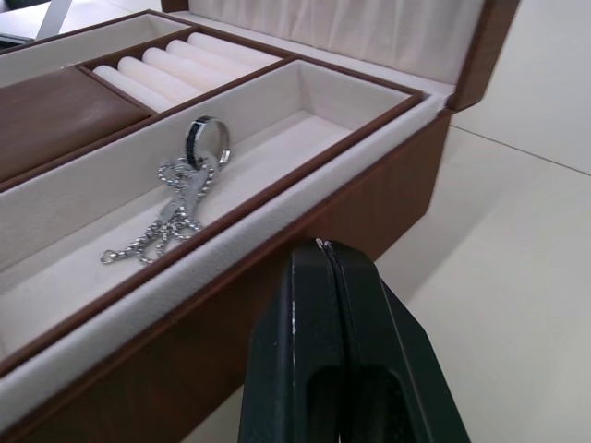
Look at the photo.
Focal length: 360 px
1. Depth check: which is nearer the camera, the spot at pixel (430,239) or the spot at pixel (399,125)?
the spot at pixel (399,125)
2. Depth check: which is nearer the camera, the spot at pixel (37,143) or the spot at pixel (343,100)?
the spot at pixel (37,143)
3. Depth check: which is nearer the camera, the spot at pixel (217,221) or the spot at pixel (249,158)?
the spot at pixel (217,221)
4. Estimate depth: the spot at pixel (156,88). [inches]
about 6.3 inches
